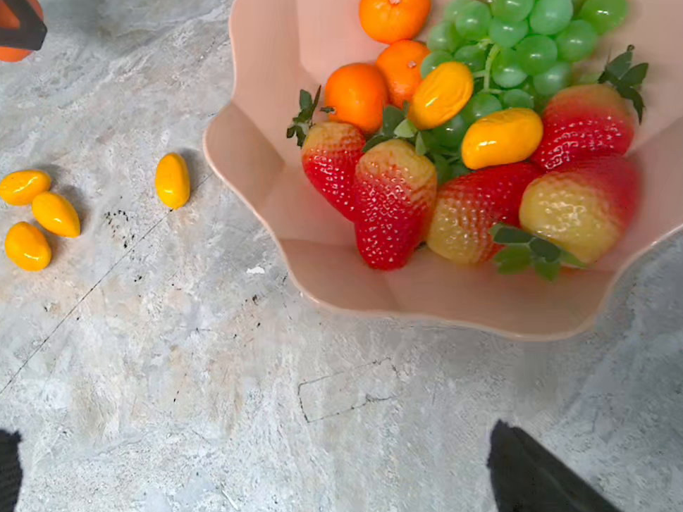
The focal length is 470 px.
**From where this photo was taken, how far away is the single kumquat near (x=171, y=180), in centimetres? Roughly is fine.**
29 centimeters.

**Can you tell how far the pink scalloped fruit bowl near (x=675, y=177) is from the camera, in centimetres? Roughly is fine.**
24 centimeters.

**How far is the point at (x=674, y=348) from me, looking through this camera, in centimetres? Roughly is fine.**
27 centimeters.

